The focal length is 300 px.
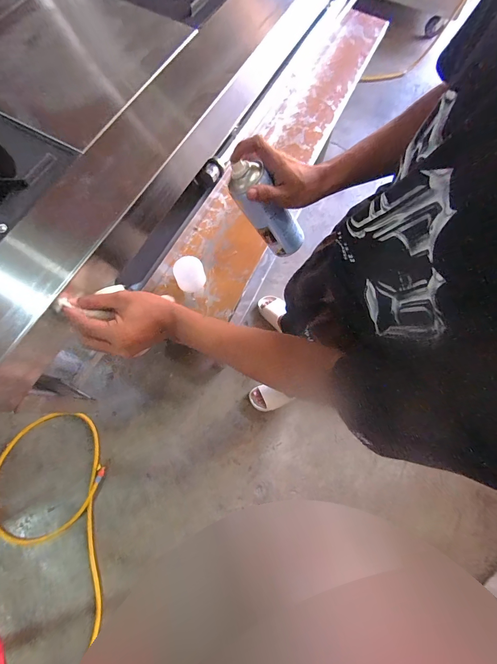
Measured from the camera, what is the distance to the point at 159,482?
1.209 m

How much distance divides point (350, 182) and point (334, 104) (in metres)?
0.607

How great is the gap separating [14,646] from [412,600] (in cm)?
137.6

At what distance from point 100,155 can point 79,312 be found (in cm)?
23.5

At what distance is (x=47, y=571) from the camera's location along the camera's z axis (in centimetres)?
114.3

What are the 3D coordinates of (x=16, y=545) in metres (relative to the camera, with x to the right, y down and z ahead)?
(-0.905, 0.830, 1.171)

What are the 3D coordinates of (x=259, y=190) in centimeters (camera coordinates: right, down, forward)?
(1.6, -19.9, 42.3)

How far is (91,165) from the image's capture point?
42.0 centimetres

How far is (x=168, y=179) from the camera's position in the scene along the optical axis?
0.449 meters

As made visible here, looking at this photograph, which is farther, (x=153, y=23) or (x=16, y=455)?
(x=16, y=455)

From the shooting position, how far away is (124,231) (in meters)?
0.420

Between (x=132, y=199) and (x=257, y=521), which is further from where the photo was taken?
(x=257, y=521)

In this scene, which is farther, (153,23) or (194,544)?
(194,544)

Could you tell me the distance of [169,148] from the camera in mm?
432

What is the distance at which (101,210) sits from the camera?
0.404 meters

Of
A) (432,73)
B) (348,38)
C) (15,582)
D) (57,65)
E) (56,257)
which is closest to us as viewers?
(56,257)

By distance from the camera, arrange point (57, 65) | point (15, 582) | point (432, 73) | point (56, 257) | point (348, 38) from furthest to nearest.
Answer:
point (432, 73) > point (15, 582) > point (348, 38) > point (57, 65) > point (56, 257)

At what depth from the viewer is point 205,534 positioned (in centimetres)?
116.1

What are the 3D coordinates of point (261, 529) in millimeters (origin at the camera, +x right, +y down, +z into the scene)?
(52, 802, 1221)

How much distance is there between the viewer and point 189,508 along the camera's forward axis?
1.171m

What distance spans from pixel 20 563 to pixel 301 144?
1.749m

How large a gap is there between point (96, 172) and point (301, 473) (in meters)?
1.274

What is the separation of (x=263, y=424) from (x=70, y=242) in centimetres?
113.0
